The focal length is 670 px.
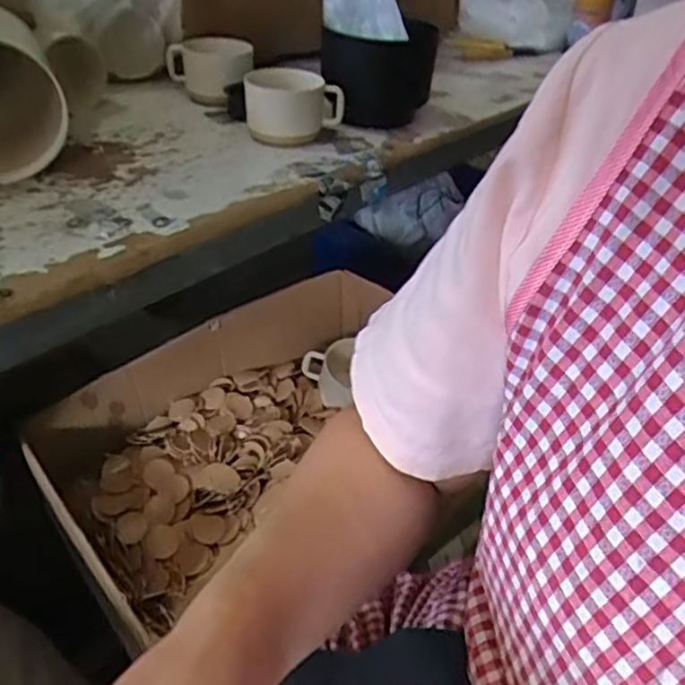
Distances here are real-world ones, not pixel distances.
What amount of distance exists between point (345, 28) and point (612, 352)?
70.6 cm

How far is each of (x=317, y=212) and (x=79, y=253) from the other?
0.253 m

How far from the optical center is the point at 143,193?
64.9cm

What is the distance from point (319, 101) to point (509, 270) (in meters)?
0.616

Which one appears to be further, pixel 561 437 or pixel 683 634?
pixel 561 437

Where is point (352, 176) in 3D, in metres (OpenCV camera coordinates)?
(0.011, -0.182, 0.734)

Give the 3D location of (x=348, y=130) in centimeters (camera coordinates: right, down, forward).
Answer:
(0.7, -25.6, 81.2)

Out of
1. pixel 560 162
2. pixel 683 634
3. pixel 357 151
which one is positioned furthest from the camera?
pixel 357 151

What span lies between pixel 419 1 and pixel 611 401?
941mm

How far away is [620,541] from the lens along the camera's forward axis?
8.37 inches

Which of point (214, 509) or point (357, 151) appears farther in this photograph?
point (357, 151)

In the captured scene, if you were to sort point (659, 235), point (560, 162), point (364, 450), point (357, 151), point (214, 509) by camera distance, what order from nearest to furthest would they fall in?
point (659, 235) < point (560, 162) < point (364, 450) < point (214, 509) < point (357, 151)

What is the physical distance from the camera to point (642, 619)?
0.209m

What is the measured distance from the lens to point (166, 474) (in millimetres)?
689

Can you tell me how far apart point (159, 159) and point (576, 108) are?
569 mm

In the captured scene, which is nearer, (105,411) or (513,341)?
(513,341)

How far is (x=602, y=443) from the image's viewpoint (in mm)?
223

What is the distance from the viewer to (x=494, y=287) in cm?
28.7

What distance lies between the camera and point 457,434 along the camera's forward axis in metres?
0.342

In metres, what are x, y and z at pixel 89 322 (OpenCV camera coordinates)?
(-0.207, -0.017, 0.550)

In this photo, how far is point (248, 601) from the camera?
249 millimetres

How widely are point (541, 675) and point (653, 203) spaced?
0.173 m

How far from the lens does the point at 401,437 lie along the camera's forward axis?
1.143 ft
